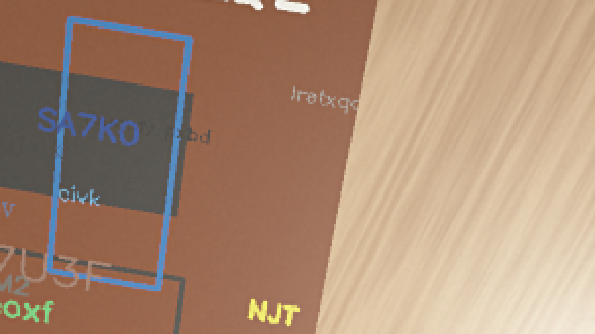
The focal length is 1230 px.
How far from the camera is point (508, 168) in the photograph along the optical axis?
0.306 meters

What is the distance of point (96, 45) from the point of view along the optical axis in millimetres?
269

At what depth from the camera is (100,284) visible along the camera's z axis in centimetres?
29.4

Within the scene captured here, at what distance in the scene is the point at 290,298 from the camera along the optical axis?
293 millimetres

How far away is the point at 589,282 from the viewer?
317 mm

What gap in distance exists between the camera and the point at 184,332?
29.9 centimetres

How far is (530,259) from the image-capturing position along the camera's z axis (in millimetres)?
316

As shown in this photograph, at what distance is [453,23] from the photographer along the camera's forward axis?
291mm

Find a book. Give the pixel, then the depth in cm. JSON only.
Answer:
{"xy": [5, 104], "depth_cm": 27.6}
